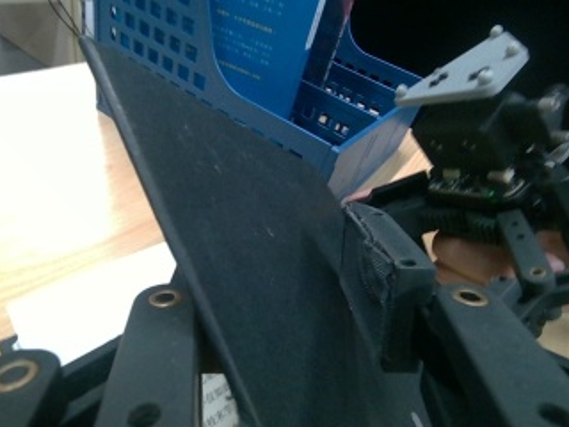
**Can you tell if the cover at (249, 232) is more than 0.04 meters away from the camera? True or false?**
true

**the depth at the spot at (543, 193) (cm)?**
Somewhere near 18.3 centimeters.

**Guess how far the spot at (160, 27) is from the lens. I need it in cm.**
Estimated at 29.4 centimeters.

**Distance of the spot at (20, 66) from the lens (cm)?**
About 147.3 centimeters from the camera.

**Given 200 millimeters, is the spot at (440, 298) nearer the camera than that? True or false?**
true

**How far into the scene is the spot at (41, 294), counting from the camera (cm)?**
The spot at (41, 294) sits about 21.6 centimeters away.

